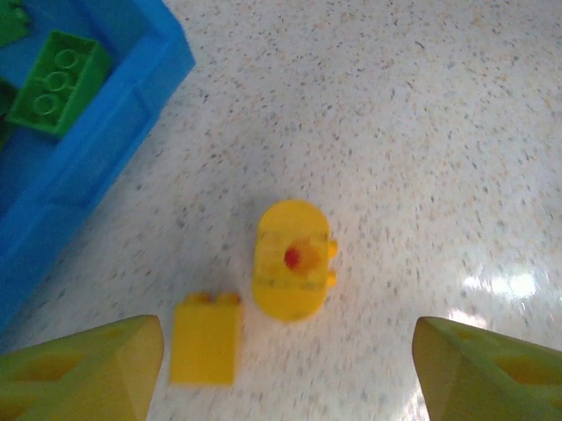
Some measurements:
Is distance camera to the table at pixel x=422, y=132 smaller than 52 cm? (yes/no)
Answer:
Yes
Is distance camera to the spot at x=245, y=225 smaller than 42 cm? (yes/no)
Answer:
Yes
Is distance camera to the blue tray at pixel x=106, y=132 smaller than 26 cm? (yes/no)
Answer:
Yes
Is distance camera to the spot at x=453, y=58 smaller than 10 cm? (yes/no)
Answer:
No
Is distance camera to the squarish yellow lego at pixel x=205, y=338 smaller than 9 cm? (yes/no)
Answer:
No
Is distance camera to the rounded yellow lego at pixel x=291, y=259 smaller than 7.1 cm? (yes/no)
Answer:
No
